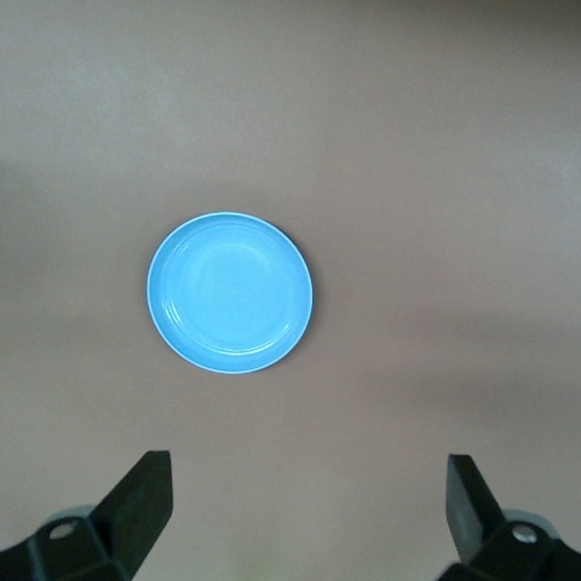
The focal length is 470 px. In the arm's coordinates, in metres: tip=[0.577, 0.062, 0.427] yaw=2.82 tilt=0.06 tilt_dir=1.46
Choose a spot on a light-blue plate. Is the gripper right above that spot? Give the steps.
Light-blue plate: at (229, 281)
Where the gripper would land: (327, 280)
Gap right in the picture ≈ -0.119 m
Gap up in the picture ≈ 0.003 m
Picture right, in the arm's axes = (cos(yaw), sin(yaw)) = (cos(2.82), sin(2.82)) = (-0.949, 0.316)
Picture up, in the arm's axes = (-sin(yaw), cos(yaw)) = (-0.316, -0.949)
Move = gap right × picture right + gap up × picture up = -0.119 × (-0.949, 0.316) + 0.003 × (-0.316, -0.949) = (0.112, -0.040) m
New position = tip + move = (0.577, 0.062) + (0.112, -0.040) = (0.689, 0.022) m
Distance to move = √(0.112² + (-0.040)²) = 0.119 m
Lined up (within 0.02 m)? 0.119 ≥ 0.02, so no
